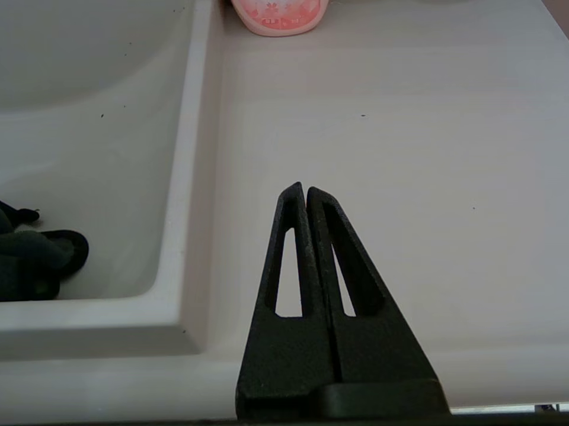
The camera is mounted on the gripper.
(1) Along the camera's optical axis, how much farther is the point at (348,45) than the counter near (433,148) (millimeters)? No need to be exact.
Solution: The distance from the camera to the point at (348,45) exceeds that to the counter near (433,148) by 71 millimetres.
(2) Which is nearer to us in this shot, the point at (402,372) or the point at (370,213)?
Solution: Of the point at (402,372) and the point at (370,213), the camera is closer to the point at (402,372).
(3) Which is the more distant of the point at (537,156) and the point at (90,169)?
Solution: Between the point at (537,156) and the point at (90,169), the more distant from the lens is the point at (90,169).
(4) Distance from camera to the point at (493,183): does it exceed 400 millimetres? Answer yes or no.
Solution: No.
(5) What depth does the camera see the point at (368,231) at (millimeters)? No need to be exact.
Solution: The camera is separated from the point at (368,231) by 291 millimetres.
